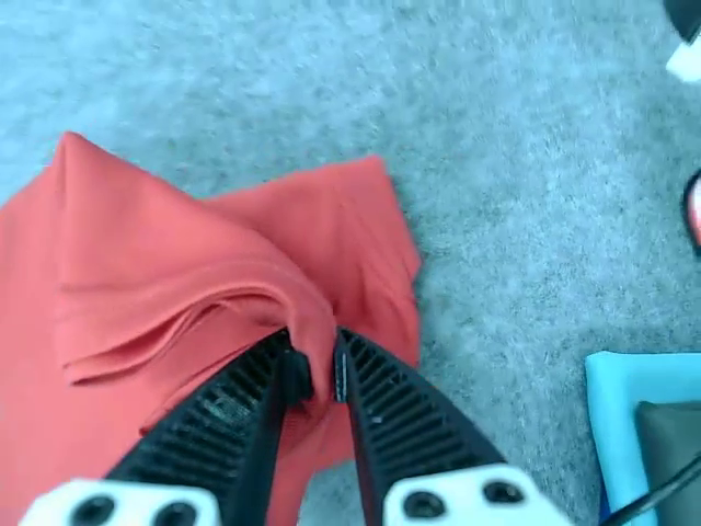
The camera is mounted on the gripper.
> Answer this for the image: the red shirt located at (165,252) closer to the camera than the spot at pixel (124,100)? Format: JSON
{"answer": true}
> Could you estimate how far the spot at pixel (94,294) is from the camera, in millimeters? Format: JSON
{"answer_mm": 147}
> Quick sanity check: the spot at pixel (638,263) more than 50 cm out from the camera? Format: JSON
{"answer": false}
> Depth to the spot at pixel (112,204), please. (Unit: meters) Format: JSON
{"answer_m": 0.152}
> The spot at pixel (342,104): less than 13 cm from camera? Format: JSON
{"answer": false}
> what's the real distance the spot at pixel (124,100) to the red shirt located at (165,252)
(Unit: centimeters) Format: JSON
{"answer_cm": 10.9}
